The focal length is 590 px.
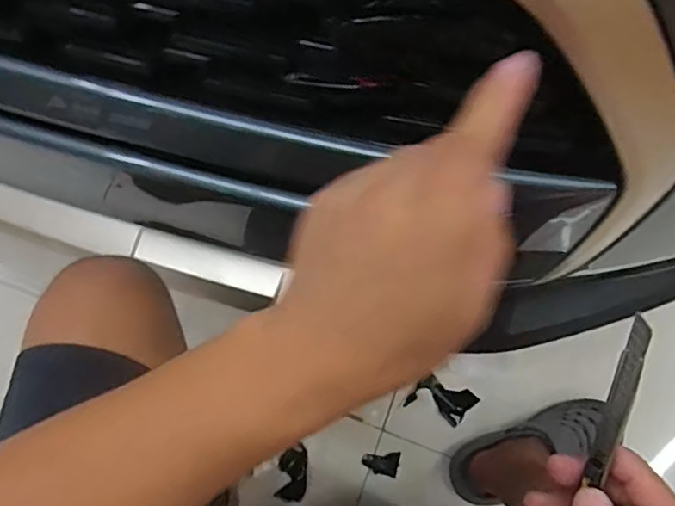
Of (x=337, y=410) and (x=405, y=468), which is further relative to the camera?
(x=405, y=468)

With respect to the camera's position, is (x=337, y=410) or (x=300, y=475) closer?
(x=337, y=410)

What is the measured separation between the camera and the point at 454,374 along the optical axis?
0.98 m

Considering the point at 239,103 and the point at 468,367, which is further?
the point at 468,367

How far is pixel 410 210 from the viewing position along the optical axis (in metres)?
0.23

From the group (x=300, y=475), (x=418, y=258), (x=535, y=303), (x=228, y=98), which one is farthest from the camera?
(x=300, y=475)

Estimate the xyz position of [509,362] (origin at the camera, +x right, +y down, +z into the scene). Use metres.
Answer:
(0.284, 0.181, 0.981)

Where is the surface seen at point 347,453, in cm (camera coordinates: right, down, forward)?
(1.6, 31.8, 94.2)

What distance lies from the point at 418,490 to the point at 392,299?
791mm

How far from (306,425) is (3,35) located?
0.28m

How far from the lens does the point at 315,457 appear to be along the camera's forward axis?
3.074 feet

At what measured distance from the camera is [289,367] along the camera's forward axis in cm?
23.7

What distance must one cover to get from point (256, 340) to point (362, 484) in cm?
75.8

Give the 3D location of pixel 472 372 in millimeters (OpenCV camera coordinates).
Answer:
(222, 197, 978)

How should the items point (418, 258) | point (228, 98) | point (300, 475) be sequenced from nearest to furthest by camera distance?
1. point (418, 258)
2. point (228, 98)
3. point (300, 475)

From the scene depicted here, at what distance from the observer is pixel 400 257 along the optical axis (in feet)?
0.74

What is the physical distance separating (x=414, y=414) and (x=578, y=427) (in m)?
0.25

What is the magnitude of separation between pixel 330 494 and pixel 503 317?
1.402 ft

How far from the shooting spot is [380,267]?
22.6 centimetres

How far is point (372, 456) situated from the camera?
0.94 metres

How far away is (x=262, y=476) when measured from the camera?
91.6 centimetres

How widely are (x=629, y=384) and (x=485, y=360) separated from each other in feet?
2.42

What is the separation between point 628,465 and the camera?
276 mm
